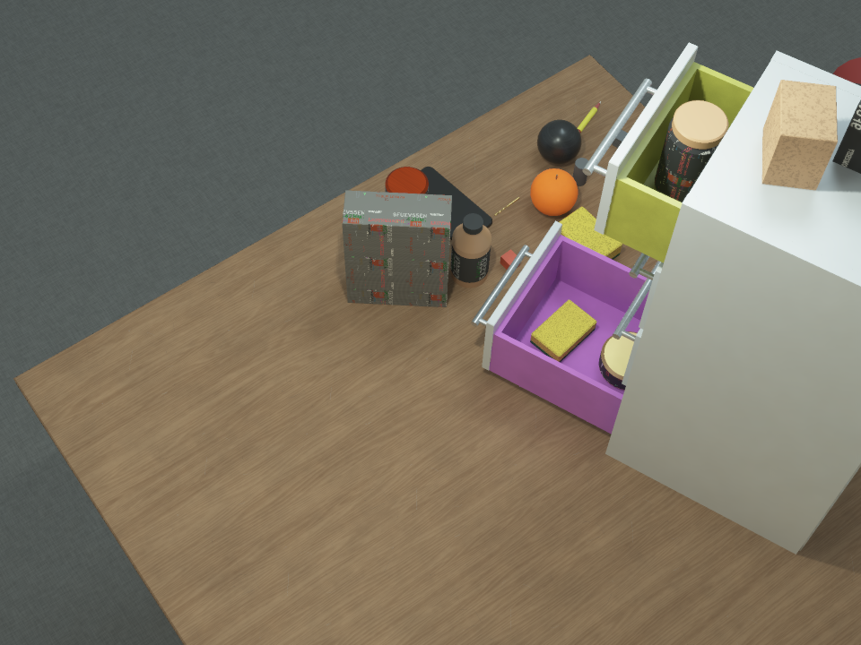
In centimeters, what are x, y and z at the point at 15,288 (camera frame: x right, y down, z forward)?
(-98.4, -8.0, 306.8)

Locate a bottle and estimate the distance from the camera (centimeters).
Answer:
(470,252), 192.8 centimeters

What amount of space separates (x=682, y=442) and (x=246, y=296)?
2.313ft

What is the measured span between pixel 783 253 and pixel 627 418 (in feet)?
1.589

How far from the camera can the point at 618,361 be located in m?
1.884

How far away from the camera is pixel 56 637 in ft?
8.642

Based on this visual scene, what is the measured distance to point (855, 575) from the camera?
1776 mm

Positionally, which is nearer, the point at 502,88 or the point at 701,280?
the point at 701,280

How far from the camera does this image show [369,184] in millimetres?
2111

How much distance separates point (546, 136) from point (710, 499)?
65.1 centimetres

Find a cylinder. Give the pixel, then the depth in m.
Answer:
(578, 171), 2.086 m

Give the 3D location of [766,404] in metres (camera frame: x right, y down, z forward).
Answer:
(0.402, 0.098, 1.549)

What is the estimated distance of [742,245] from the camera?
1.348m

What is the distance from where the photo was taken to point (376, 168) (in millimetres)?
3273

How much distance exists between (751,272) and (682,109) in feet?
0.678

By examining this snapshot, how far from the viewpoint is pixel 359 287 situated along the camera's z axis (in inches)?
76.83

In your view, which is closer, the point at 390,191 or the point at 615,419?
the point at 615,419

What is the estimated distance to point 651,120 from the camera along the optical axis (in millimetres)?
1442

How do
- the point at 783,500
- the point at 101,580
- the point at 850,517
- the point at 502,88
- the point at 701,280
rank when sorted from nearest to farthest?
the point at 701,280 → the point at 783,500 → the point at 850,517 → the point at 101,580 → the point at 502,88
